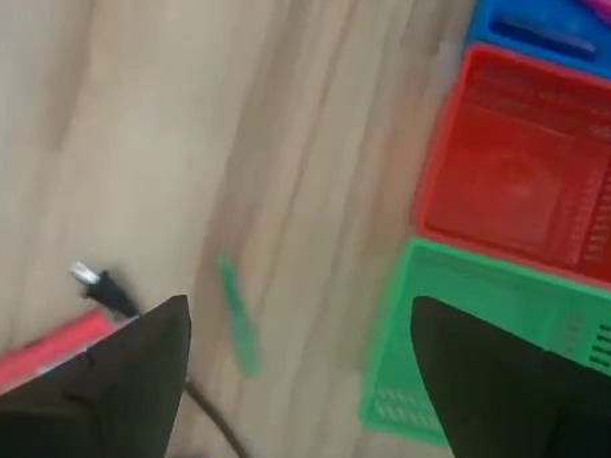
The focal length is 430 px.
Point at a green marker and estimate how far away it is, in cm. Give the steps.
Position in the image: (238, 316)
Edge pixels: (229, 260), (252, 376)
Size in pixels = sqrt((252 - 229)^2 + (376 - 260)^2) = 118 px
Real size ≈ 8.4 cm
Distance = focal length * real size / size in pixels = 430 * 8.4 / 118 = 30.6 cm
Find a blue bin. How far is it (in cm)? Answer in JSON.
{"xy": [586, 27], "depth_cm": 29.6}
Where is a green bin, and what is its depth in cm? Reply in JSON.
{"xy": [517, 304], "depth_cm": 30.4}
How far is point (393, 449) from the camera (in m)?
0.31
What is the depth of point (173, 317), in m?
0.09
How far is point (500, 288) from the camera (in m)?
0.30
